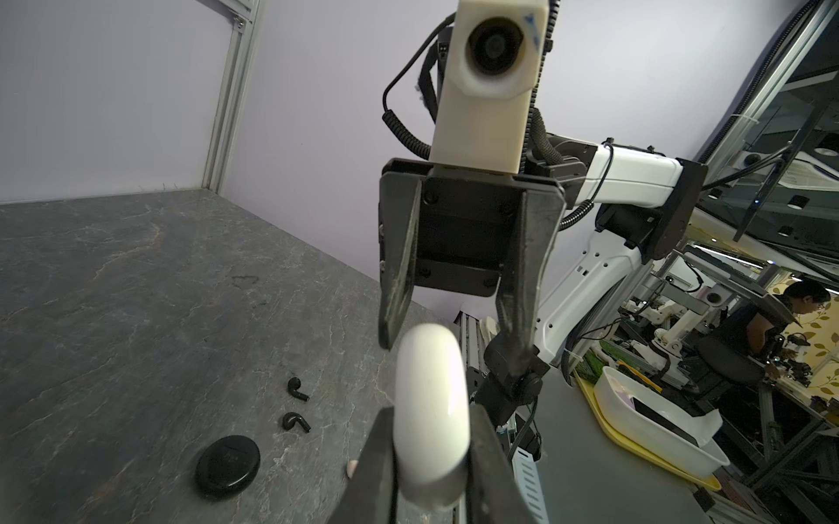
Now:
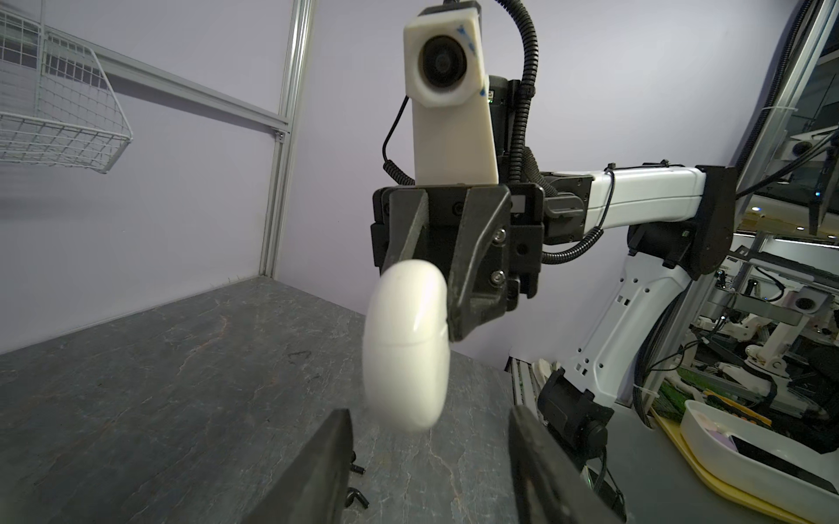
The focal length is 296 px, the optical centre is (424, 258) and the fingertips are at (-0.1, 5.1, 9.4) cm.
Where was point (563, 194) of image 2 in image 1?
[568, 159]
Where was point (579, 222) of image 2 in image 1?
[575, 191]
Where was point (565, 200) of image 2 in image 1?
[569, 167]
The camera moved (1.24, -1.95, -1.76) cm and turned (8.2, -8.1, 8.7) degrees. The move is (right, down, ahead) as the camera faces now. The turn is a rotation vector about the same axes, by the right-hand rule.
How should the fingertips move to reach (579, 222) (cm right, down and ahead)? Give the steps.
In image 1: (575, 191)
Lens distortion: small, but non-square pixels can throw off triangulation
Estimated depth ≈ 26.3 cm
Right of the camera ≈ 13.8 cm
Down from the camera ≈ -3.0 cm
Offset = (right, down, depth) - fingertips = (13.8, -3.0, 26.3) - (-0.1, 5.1, 9.4) = (13.9, -8.1, 16.9) cm
Is that point where the fingertips would close? no
